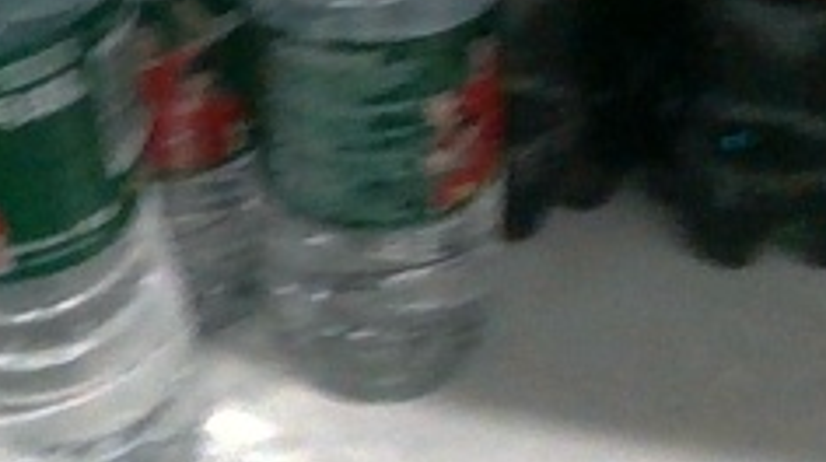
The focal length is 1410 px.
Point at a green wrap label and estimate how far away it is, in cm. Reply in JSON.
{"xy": [379, 127], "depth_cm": 32.3}
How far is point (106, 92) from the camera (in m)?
0.279
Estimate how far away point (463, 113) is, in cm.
33.1
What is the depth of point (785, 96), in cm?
37.4
